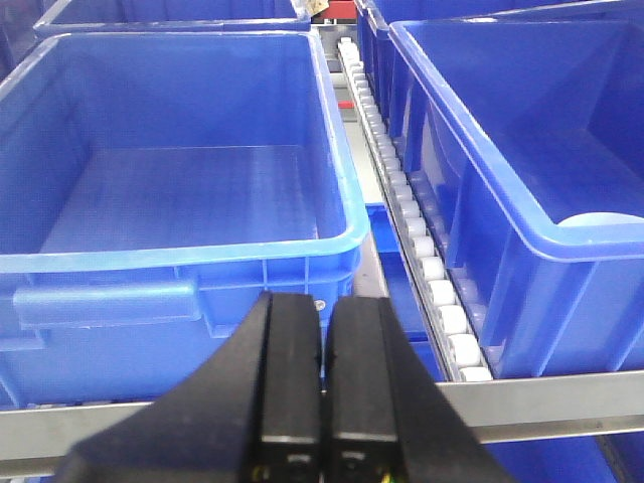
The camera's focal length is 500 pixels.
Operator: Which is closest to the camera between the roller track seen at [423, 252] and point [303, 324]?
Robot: The closer one is point [303, 324].
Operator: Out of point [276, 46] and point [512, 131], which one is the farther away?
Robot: Point [512, 131], it's more distant.
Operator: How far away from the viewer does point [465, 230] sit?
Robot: I'd say 18.8 inches.
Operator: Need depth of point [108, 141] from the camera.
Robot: About 27.1 inches from the camera.
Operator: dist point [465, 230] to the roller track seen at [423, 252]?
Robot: Approximately 3.7 inches.
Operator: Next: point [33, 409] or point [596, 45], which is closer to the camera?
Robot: Point [33, 409], I think.
